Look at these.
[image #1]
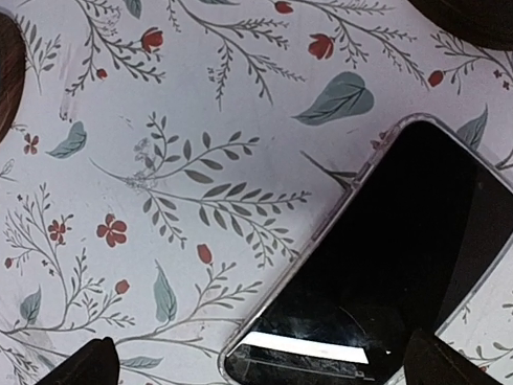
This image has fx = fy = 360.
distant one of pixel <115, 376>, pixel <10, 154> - pixel <10, 154>
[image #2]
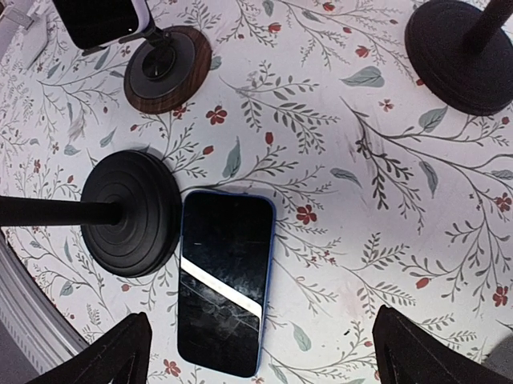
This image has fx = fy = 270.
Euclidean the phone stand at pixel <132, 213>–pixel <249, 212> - 96 mm
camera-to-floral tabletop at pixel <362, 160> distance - 184 mm
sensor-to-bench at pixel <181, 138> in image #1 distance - 154 mm
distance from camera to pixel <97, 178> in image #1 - 162 mm
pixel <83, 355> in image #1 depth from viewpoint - 80 mm
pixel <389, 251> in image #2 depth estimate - 174 mm
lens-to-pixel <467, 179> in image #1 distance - 129 mm
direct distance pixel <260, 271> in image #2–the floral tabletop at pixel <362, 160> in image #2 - 106 mm
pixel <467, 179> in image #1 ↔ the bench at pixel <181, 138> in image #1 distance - 124 mm
